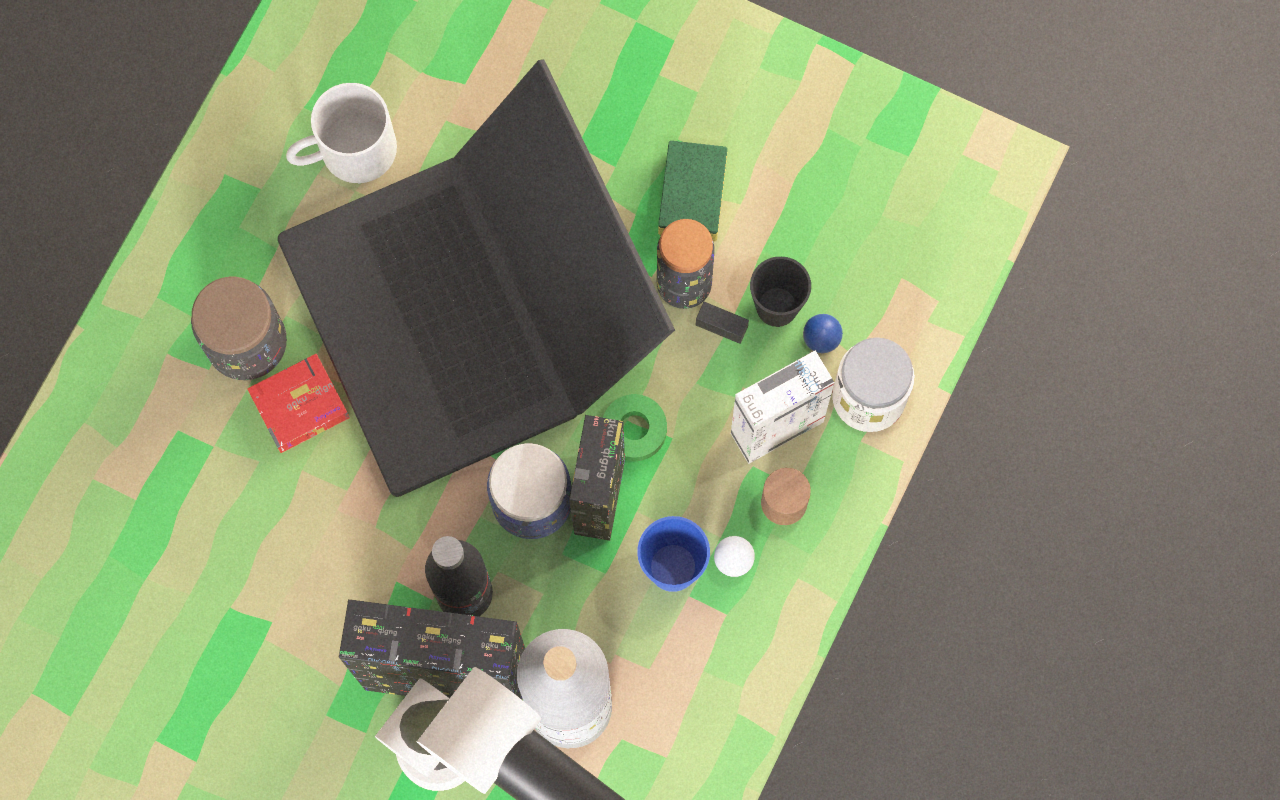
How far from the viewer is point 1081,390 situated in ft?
11.52

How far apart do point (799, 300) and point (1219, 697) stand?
104.7 centimetres

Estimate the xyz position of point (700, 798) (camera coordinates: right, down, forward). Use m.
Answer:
(0.063, 0.414, 2.618)

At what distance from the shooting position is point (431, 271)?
274.8 centimetres

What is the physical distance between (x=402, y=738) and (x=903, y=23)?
163.3 cm

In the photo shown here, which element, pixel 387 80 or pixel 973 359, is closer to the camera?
pixel 387 80

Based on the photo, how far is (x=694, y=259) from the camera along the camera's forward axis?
2.62 meters

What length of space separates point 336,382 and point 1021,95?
1318 millimetres

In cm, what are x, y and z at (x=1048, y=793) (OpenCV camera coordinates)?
(54.7, 52.7, 337.4)

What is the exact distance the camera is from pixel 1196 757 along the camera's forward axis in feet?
11.10

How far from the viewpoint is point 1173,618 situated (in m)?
3.43

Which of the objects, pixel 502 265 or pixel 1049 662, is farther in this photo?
pixel 1049 662

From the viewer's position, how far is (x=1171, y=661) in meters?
3.42

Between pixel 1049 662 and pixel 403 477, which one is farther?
pixel 1049 662

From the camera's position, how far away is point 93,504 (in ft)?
8.85

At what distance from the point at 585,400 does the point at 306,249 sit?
1.162 ft

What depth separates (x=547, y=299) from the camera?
2.71 metres
